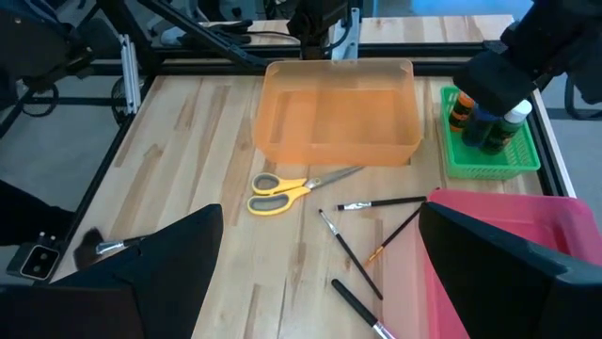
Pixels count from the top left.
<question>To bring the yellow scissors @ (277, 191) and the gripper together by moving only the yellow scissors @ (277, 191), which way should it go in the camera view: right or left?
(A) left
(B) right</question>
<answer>B</answer>
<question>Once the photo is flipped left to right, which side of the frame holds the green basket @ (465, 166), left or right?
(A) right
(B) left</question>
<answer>B</answer>
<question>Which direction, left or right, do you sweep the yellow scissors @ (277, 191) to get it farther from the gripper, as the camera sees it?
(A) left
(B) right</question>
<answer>A</answer>
